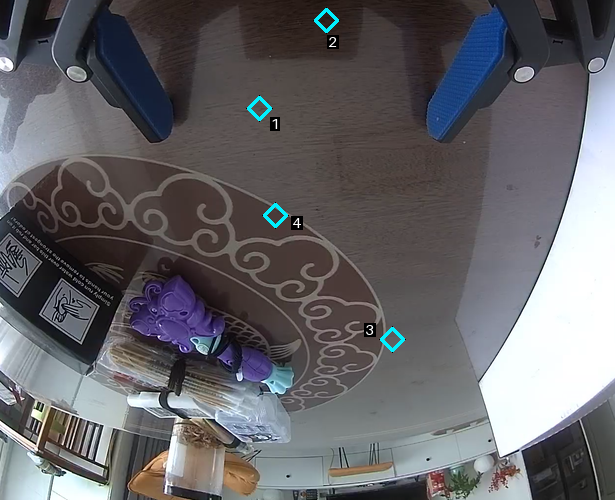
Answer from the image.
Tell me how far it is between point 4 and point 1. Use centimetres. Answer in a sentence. The distance of point 4 from point 1 is about 5.0 cm.
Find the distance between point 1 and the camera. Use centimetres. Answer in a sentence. The distance from the camera to point 1 is 10.6 cm.
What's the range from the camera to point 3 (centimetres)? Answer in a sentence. In camera coordinates, point 3 has a depth of 20.9 cm.
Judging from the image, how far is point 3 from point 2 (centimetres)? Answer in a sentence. Measured point to point, point 3 and point 2 are 19.9 cm apart.
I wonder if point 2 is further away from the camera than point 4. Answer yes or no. no
